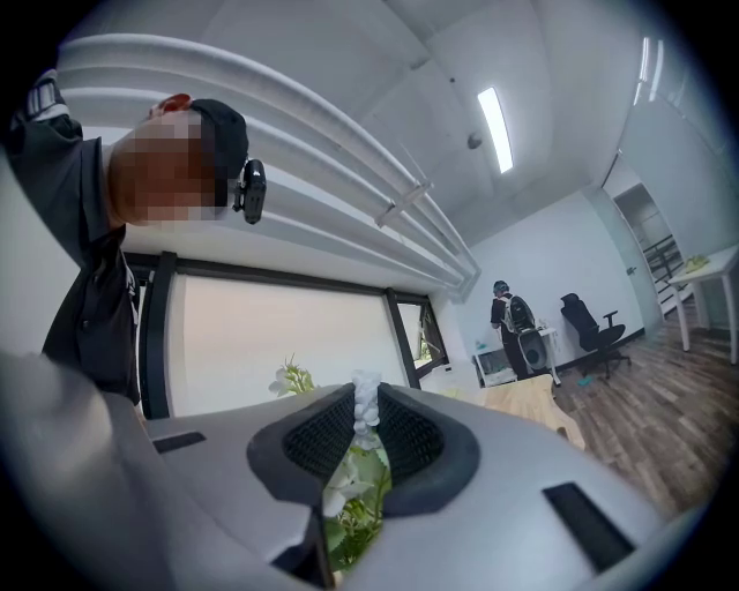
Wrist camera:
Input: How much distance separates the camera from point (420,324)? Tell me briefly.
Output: 2.18 metres from the camera.
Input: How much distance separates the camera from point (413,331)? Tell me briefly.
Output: 1.98 metres from the camera.
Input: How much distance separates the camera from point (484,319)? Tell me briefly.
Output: 2.48 metres from the camera.
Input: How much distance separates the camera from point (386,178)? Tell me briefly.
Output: 0.76 metres from the camera.
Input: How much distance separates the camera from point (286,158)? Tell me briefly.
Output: 0.55 metres from the camera.
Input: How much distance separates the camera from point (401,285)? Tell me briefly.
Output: 1.70 metres from the camera.
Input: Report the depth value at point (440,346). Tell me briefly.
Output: 2.08 metres from the camera.
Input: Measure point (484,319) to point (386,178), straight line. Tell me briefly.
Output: Best guess: 2.64 metres.
